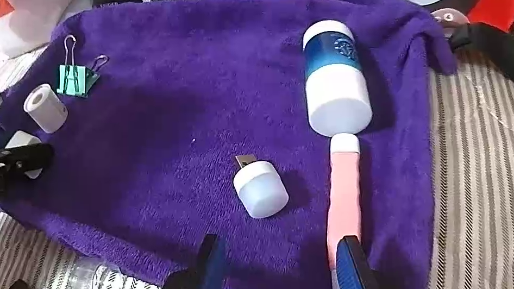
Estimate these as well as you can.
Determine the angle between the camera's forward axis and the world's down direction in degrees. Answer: About 38°.
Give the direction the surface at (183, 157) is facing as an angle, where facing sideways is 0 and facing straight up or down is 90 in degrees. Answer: About 89°.
